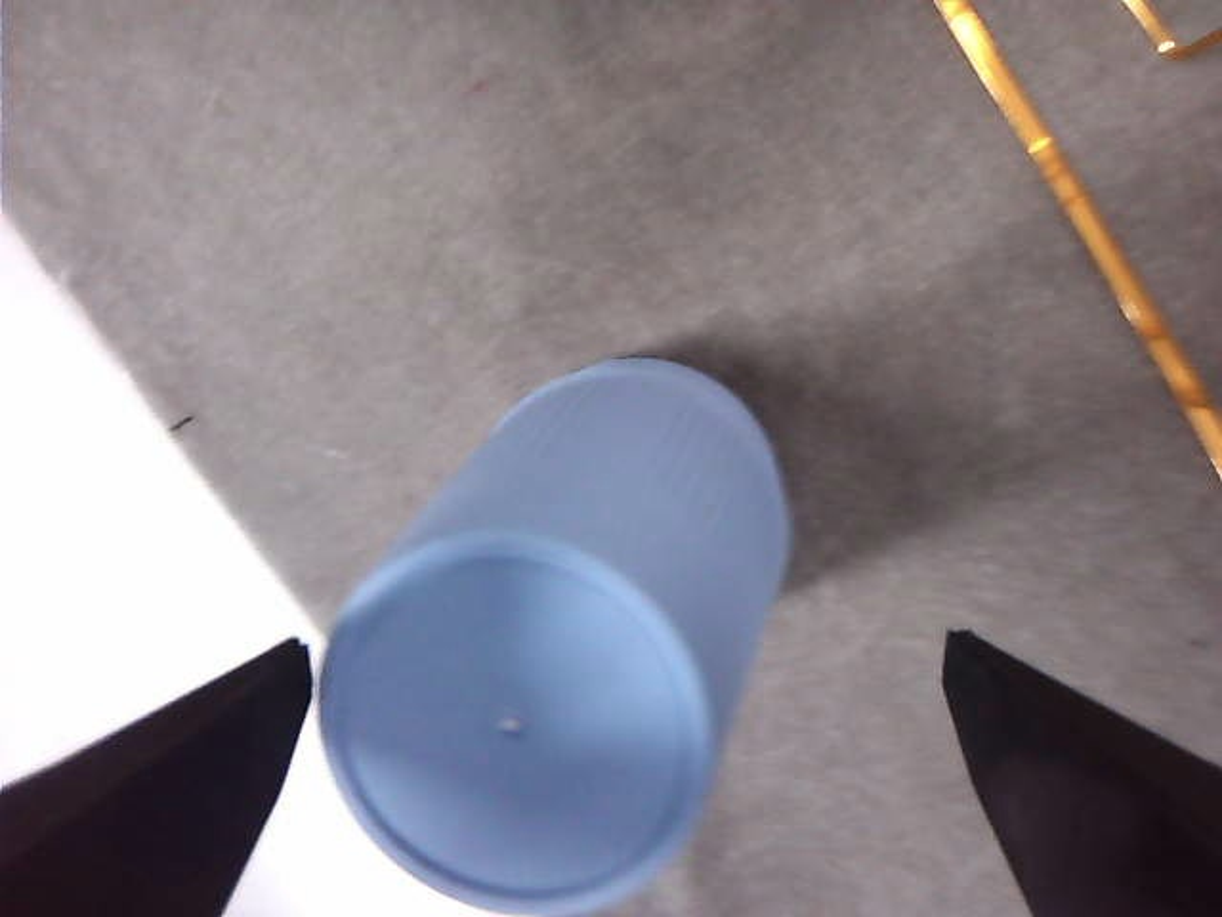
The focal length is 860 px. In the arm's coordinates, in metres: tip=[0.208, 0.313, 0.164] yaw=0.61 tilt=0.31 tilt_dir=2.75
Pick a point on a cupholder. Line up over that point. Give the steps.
Cupholder: pixel (592, 516)
Where the gripper would land: (633, 662)
Gap right in the picture ≈ -0.008 m
Gap up in the picture ≈ 0.020 m
Picture right, in the arm's axes = (cos(yaw), sin(yaw)) = (cos(0.61), sin(0.61)) = (0.820, 0.573)
Picture up, in the arm's axes = (-sin(yaw), cos(yaw)) = (-0.573, 0.820)
Move = gap right · picture right + gap up · picture up = -0.008 · (0.820, 0.573) + 0.020 · (-0.573, 0.820) = (-0.018, 0.012) m
New position = tip + move = (0.208, 0.313) + (-0.018, 0.012) = (0.190, 0.325) m
Distance to move = √((-0.018)² + 0.012²) = 0.022 m
Lined up already (within 0.02 m)? 0.022 ≥ 0.02, so no
